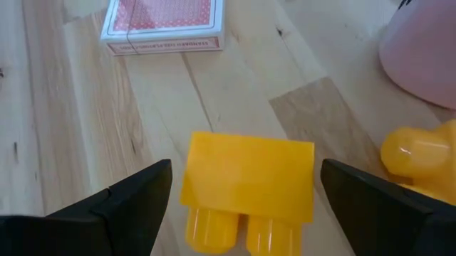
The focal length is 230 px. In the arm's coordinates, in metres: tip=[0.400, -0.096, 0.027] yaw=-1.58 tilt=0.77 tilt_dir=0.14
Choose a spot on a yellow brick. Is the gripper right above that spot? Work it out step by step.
Yellow brick: at (248, 185)
Where the gripper would land: (251, 171)
Error right in the picture ≈ -0.002 m
Error up in the picture ≈ -0.007 m
Picture right, in the arm's axes = (cos(yaw), sin(yaw)) = (cos(-1.58), sin(-1.58)) = (-0.009, -1.000)
Picture up, in the arm's axes = (-sin(yaw), cos(yaw)) = (1.000, -0.009)
Move = error right × picture right + error up × picture up = -0.002 × (-0.009, -1.000) + (-0.007) × (1.000, -0.009) = (-0.007, 0.002) m
Goal = tip + move = (0.400, -0.096) + (-0.007, 0.002) = (0.393, -0.094) m
Distance to move = √((-0.007)² + 0.002²) = 0.007 m
Lined up (within 0.02 m)? 0.007 < 0.02, so yes
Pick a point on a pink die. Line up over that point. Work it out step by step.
Pink die: at (425, 52)
Where the gripper would land: (251, 171)
Error right in the picture ≈ 0.093 m
Error up in the picture ≈ 0.058 m
Picture right, in the arm's axes = (cos(yaw), sin(yaw)) = (cos(-1.58), sin(-1.58)) = (-0.009, -1.000)
Picture up, in the arm's axes = (-sin(yaw), cos(yaw)) = (1.000, -0.009)
Move = error right × picture right + error up × picture up = 0.093 × (-0.009, -1.000) + 0.058 × (1.000, -0.009) = (0.057, -0.094) m
Goal = tip + move = (0.400, -0.096) + (0.057, -0.094) = (0.457, -0.190) m
Distance to move = √(0.057² + (-0.094)²) = 0.110 m
Already lined up (within 0.02 m)? 0.110 ≥ 0.02, so no
